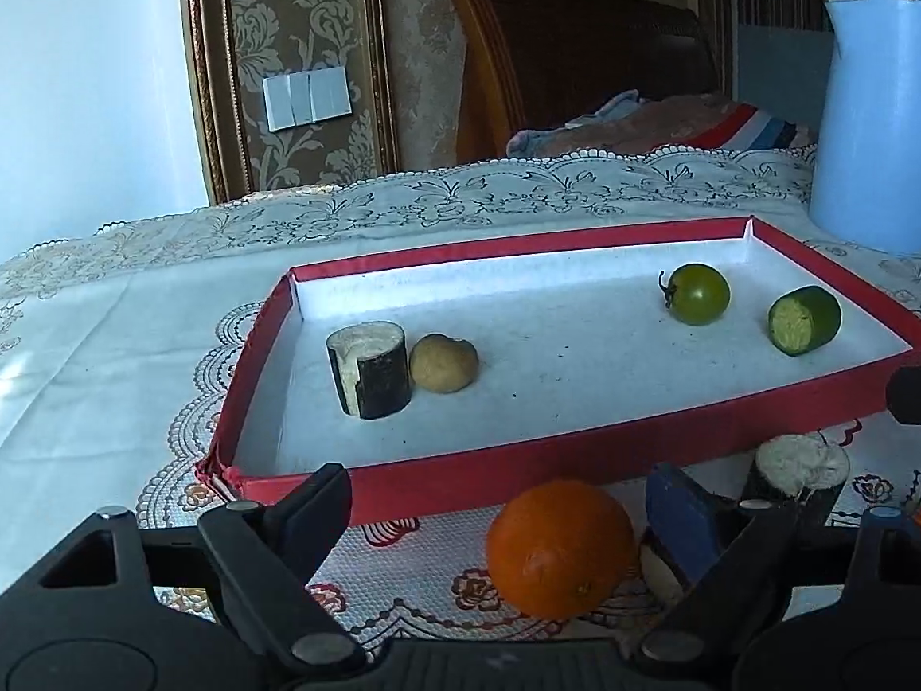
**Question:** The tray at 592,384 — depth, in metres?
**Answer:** About 0.275 m from the camera.

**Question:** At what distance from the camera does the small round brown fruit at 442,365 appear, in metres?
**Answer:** 0.261 m or so.

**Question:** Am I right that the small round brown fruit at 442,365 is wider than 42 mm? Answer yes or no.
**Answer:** No.

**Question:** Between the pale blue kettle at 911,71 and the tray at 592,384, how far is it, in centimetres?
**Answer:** approx 38.3 cm

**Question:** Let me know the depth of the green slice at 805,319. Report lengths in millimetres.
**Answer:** 270 mm.

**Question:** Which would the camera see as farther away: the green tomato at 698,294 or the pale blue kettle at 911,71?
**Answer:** Probably the pale blue kettle.

